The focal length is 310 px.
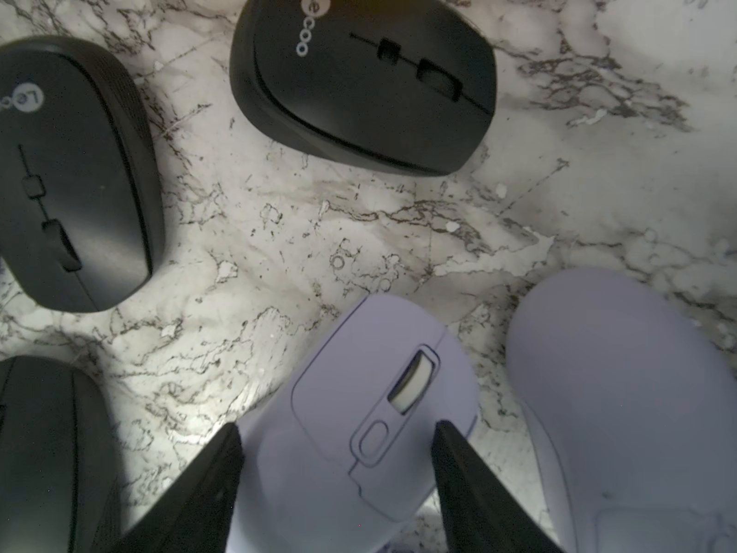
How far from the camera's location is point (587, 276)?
12.5 cm

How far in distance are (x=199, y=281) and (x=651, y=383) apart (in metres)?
0.158

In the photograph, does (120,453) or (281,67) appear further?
(120,453)

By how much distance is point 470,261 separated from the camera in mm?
125

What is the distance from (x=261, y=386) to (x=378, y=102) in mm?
106

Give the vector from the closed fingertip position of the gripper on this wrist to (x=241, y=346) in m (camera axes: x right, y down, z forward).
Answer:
(-0.043, -0.023, 0.025)

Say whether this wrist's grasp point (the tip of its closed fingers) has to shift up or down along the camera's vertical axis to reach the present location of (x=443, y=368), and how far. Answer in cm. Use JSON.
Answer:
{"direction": "up", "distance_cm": 2.2}

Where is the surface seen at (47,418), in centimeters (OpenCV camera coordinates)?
(-11.3, 4.7, 10.0)

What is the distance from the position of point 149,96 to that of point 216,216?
0.055 metres

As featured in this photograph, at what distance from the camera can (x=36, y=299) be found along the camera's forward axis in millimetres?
103

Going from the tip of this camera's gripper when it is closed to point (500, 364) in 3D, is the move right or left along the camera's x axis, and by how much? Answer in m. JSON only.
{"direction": "right", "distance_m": 0.059}

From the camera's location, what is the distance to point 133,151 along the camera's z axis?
0.336 feet

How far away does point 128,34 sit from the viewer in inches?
4.72

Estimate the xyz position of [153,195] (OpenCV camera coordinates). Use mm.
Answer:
(-81, -29, 109)

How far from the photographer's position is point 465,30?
0.104 m

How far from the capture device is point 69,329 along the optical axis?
0.387ft

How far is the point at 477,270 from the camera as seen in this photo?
0.412 ft

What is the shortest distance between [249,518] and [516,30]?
0.185 metres

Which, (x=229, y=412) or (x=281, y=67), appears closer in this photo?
(x=281, y=67)

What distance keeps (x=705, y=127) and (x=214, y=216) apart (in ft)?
0.641

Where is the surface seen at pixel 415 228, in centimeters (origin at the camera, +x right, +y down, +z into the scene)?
(1.8, -1.8, 12.5)

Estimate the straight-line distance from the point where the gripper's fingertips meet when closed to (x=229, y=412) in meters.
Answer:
0.054

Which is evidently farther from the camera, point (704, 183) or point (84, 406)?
point (704, 183)

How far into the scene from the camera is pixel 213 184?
0.396ft

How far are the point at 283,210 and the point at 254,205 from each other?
0.012 metres
